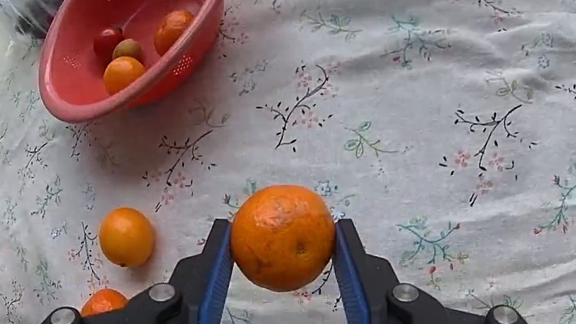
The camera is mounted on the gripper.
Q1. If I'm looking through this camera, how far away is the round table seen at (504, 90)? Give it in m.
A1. 0.172 m

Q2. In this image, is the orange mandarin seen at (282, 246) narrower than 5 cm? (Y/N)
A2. Y

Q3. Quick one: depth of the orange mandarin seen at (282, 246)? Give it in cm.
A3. 10.5 cm

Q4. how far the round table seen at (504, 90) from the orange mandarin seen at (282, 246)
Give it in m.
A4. 0.162 m

